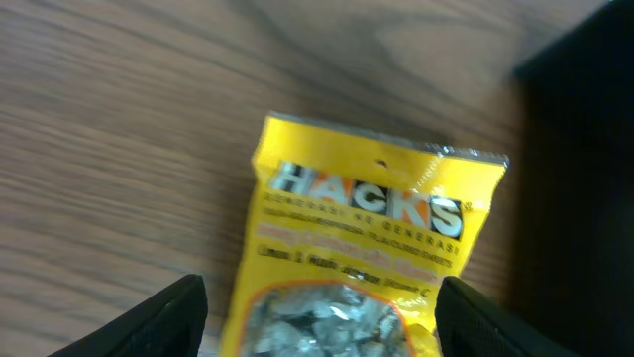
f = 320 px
Relative to the TCP, is the yellow snack packet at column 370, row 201 off to the right?
Answer:
yes
